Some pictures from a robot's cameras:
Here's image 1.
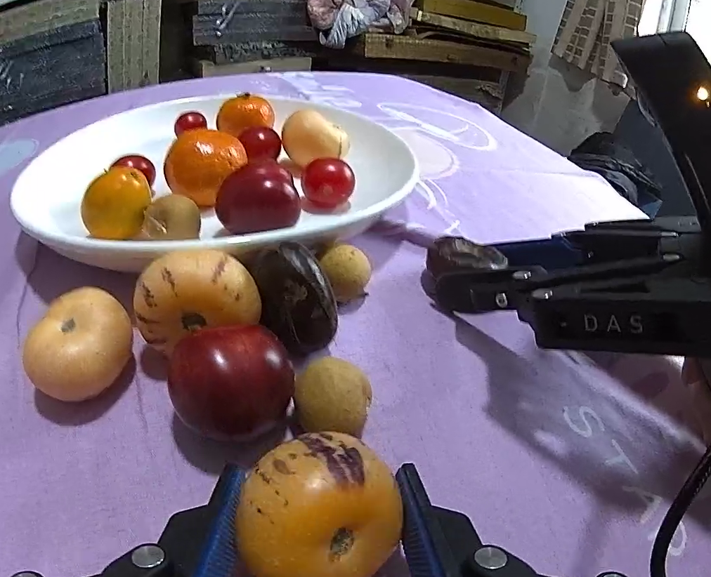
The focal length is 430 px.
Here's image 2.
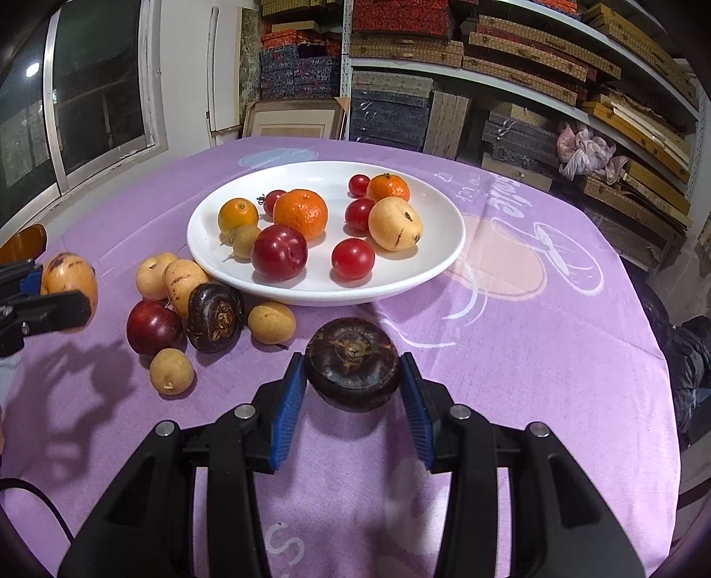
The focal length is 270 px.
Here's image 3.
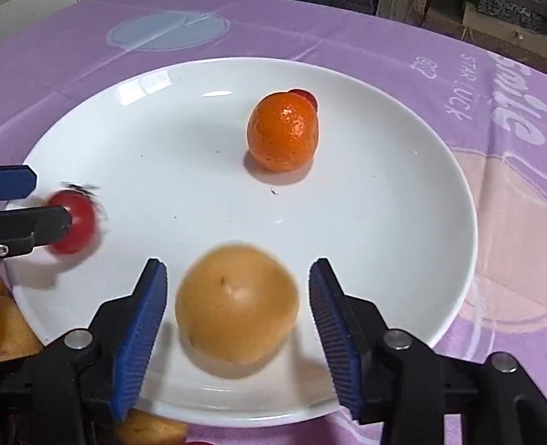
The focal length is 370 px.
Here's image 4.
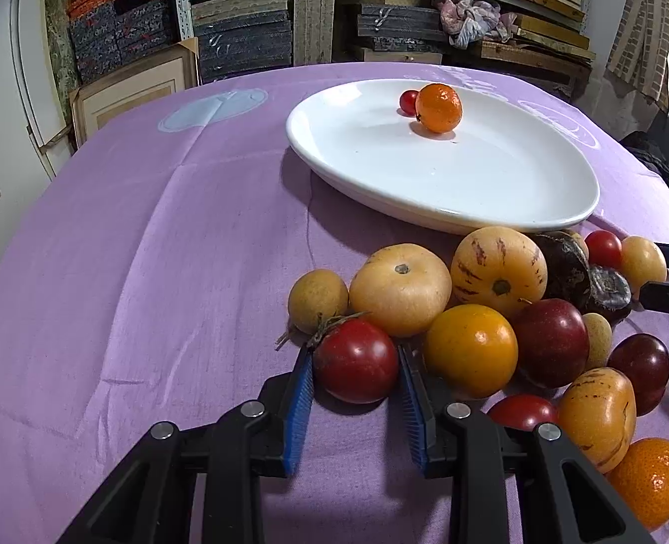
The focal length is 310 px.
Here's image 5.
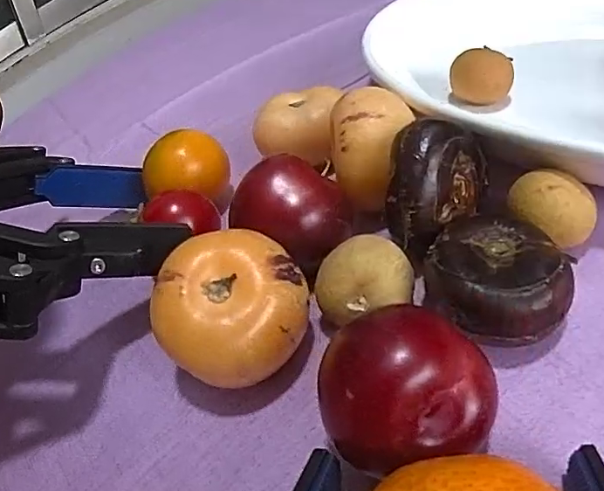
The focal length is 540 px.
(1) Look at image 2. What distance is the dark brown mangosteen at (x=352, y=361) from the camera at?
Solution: 110 millimeters.
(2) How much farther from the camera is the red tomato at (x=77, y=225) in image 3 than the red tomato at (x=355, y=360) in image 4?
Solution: 58 millimeters.
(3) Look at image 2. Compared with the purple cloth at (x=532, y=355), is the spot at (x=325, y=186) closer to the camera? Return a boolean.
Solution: False
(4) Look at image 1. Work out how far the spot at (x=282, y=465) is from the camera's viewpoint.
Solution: 94 millimeters.
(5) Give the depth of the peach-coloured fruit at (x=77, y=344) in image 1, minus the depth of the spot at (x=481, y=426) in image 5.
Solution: 22 millimeters.
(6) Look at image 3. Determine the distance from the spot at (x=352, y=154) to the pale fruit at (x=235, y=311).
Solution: 156 millimeters.
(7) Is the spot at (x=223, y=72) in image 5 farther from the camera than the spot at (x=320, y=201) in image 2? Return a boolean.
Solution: True
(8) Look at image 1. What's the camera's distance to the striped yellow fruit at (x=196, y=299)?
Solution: 138 millimeters.
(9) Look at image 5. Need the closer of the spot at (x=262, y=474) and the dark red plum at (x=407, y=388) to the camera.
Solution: The dark red plum at (x=407, y=388).
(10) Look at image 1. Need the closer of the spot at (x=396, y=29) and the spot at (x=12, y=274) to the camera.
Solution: The spot at (x=12, y=274).
